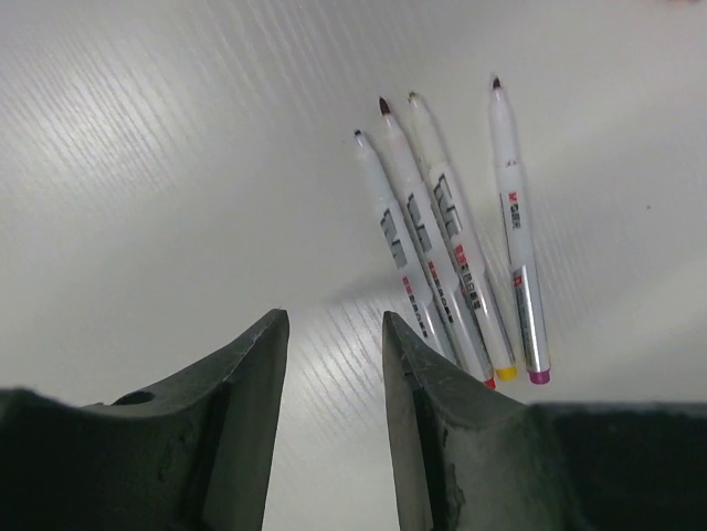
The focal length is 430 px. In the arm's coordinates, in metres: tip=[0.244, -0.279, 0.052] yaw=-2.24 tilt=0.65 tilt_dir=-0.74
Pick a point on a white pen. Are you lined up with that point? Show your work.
White pen: at (506, 152)
Where the gripper would land if it went straight down: (352, 292)
Error right in the image: about 0.061 m
Error up in the image: about 0.058 m
Image right, in the arm's axes = (cos(yaw), sin(yaw)) = (cos(-2.24), sin(-2.24)) = (-0.620, -0.784)
Image up, in the arm's axes = (-sin(yaw), cos(yaw)) = (0.784, -0.620)
Move = error right * image right + error up * image up = 0.061 * (-0.620, -0.784) + 0.058 * (0.784, -0.620) = (0.008, -0.084) m
New position = tip + move = (0.244, -0.279) + (0.008, -0.084) = (0.252, -0.363) m
Length of the move = sqrt(0.008^2 + (-0.084)^2) = 0.084 m
Lined up (within 0.02 m)? 0.084 >= 0.02, so no
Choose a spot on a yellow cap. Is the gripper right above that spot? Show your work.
Yellow cap: at (509, 373)
Where the gripper would land if it went straight down: (352, 292)
Error right in the image: about 0.070 m
Error up in the image: about -0.037 m
Image right, in the arm's axes = (cos(yaw), sin(yaw)) = (cos(-2.24), sin(-2.24)) = (-0.620, -0.784)
Image up, in the arm's axes = (-sin(yaw), cos(yaw)) = (0.784, -0.620)
Move = error right * image right + error up * image up = 0.070 * (-0.620, -0.784) + (-0.037) * (0.784, -0.620) = (-0.072, -0.032) m
New position = tip + move = (0.244, -0.279) + (-0.072, -0.032) = (0.172, -0.311) m
Length of the move = sqrt((-0.072)^2 + (-0.032)^2) = 0.079 m
Lined up (within 0.02 m)? 0.079 >= 0.02, so no
